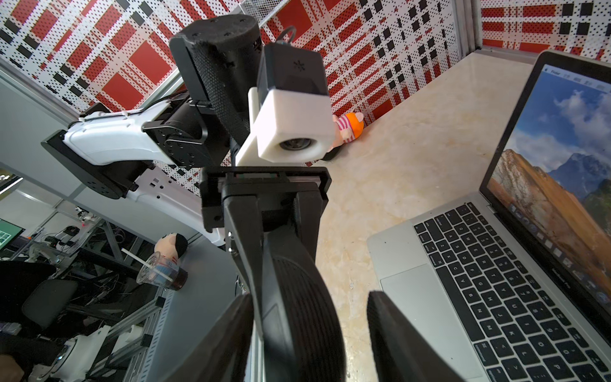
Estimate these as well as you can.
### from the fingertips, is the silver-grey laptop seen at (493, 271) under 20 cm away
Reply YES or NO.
NO.

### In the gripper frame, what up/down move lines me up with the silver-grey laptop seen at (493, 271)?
14.0 cm down.

